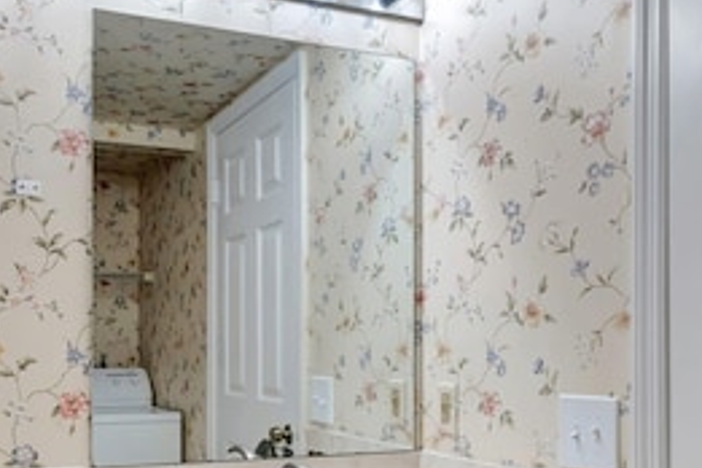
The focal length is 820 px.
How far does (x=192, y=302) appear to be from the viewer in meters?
1.65

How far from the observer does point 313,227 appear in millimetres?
1841

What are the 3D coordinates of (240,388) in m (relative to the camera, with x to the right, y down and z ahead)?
(-0.24, 0.33, 1.70)

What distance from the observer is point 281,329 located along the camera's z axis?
69.5 inches

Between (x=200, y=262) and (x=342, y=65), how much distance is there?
0.57 meters

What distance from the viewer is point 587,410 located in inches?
56.7

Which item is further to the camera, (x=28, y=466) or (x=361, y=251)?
(x=361, y=251)

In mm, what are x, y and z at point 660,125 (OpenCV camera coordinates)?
(469, -160, 1363)

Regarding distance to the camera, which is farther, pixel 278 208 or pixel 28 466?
pixel 278 208

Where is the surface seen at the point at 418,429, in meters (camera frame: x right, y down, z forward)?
(0.15, 0.45, 1.87)

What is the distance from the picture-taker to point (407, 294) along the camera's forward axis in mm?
1902

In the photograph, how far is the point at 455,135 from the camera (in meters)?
1.84

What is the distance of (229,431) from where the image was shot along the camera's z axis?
65.8 inches

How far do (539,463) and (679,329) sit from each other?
0.40m

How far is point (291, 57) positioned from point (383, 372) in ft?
2.40

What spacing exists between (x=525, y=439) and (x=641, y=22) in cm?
75

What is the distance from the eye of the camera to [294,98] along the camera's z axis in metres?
1.85

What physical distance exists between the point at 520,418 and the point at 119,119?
981 mm

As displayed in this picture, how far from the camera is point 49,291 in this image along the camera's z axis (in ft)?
4.92

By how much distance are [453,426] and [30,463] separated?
89 centimetres
